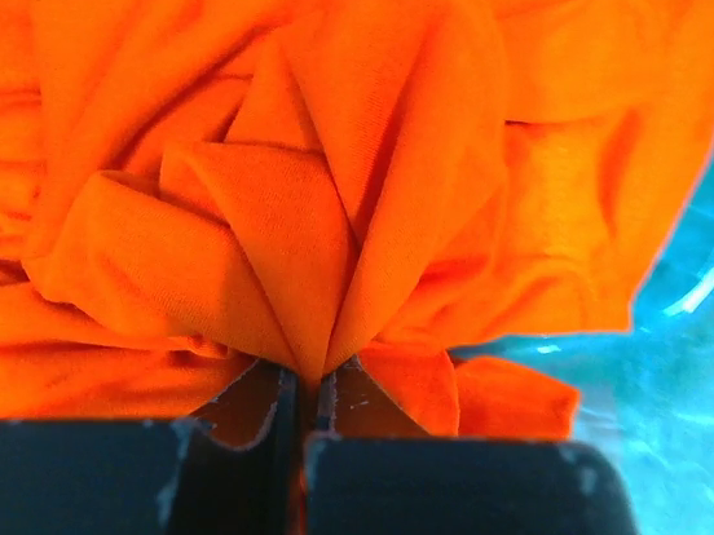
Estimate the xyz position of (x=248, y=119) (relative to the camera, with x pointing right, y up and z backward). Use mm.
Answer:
(-29, 40, -137)

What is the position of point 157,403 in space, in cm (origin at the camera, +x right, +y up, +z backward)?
(-5.6, -3.8, -14.0)

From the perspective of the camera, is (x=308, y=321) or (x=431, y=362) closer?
(x=308, y=321)

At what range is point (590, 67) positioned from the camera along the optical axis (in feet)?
0.503

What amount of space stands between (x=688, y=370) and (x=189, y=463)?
26.0 centimetres

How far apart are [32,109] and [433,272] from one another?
0.415ft

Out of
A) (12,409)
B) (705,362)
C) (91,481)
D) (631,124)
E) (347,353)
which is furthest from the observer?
(705,362)

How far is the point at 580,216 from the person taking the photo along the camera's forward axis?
6.73 inches

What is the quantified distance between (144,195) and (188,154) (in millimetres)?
15

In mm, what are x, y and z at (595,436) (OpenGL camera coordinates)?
(112, -80, -240)

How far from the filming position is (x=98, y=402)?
142 mm

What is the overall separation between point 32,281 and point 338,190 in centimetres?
9.1

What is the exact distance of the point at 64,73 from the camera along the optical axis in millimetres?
133

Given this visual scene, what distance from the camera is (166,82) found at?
0.444 feet

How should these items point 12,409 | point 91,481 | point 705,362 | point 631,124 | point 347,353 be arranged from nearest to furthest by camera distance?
point 91,481 → point 347,353 → point 12,409 → point 631,124 → point 705,362

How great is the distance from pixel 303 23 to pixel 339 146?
0.038m

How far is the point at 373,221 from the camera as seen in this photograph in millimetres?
123

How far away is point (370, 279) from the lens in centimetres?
12.0

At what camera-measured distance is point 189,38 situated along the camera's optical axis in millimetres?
134

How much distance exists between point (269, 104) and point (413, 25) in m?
0.043

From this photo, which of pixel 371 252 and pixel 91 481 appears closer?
pixel 91 481

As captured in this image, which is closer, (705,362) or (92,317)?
(92,317)

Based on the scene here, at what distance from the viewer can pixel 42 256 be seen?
137 millimetres
